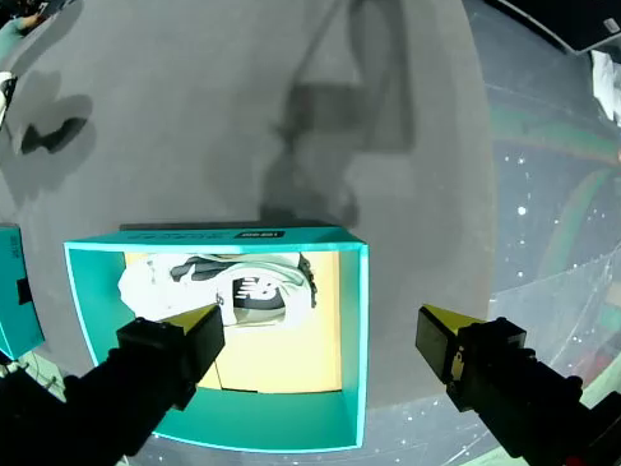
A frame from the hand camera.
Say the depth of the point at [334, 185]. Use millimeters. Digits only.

381

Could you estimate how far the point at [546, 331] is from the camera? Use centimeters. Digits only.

127.9

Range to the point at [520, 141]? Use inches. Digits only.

43.9

